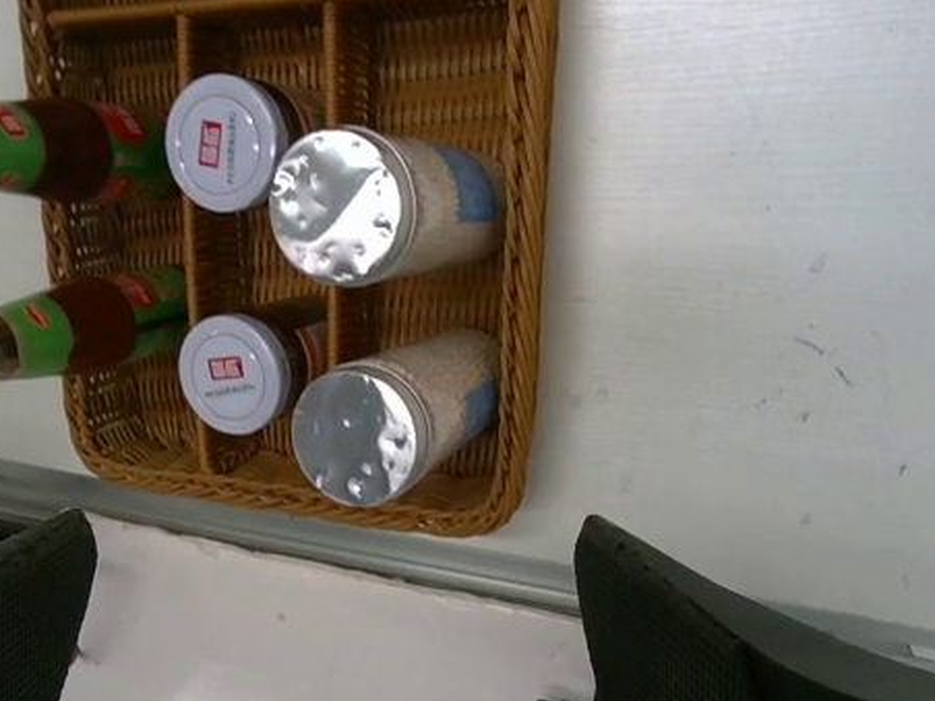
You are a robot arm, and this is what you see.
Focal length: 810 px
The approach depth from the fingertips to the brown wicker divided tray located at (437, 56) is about 34.2 centimetres.
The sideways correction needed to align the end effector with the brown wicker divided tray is 4.1 centimetres to the right.
